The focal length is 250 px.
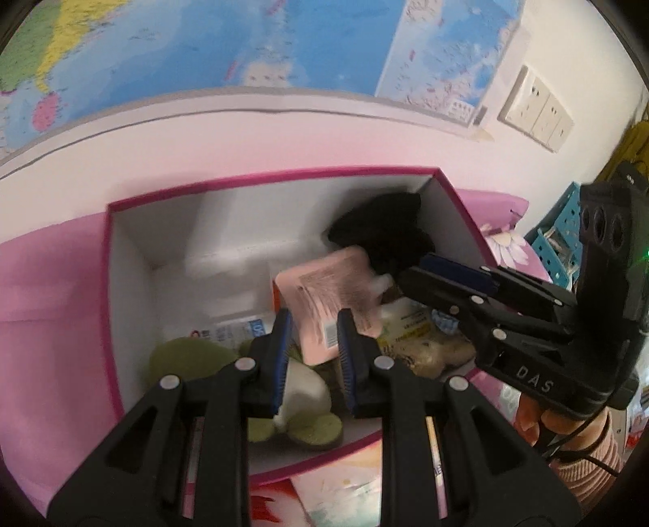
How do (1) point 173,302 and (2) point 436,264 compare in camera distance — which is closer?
(2) point 436,264

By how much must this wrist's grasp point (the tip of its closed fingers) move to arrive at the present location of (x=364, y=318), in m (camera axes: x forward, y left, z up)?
(0.020, -0.031, -0.005)

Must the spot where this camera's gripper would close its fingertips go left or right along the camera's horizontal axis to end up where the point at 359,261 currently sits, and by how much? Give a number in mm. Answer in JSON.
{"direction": "right", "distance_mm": 29}

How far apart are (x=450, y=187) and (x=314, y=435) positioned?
0.738ft

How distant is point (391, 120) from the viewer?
0.199m

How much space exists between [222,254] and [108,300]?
0.411ft

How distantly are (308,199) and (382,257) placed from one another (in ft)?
0.285

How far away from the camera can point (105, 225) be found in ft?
0.380

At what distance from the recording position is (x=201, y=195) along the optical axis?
0.152m

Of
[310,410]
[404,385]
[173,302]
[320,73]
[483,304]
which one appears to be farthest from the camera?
[173,302]

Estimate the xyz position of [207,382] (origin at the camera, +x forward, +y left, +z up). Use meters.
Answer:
(0.070, 0.036, -0.043)

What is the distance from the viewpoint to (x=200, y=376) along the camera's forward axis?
113 mm

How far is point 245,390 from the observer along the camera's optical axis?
0.226 feet

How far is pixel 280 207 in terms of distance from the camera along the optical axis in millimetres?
194

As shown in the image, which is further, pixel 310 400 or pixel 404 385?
pixel 310 400

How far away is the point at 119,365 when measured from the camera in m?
0.093

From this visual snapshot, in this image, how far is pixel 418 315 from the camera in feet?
0.727

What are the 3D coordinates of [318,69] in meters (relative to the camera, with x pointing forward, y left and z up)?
(0.143, -0.003, 0.133)

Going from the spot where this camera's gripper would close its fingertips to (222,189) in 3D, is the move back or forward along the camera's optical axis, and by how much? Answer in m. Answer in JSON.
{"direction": "forward", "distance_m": 0.025}

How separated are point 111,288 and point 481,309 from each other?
0.199 meters

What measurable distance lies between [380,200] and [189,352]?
0.195 metres

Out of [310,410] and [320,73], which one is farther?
[320,73]

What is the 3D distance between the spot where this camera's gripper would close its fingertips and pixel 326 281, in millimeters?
22

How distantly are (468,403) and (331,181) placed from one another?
0.170 metres

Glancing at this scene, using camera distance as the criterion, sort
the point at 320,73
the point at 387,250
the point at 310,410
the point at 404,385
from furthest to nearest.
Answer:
1. the point at 387,250
2. the point at 320,73
3. the point at 310,410
4. the point at 404,385

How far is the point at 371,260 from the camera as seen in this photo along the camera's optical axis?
0.723ft

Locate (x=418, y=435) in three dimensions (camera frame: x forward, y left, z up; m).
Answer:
(0.046, -0.026, -0.045)
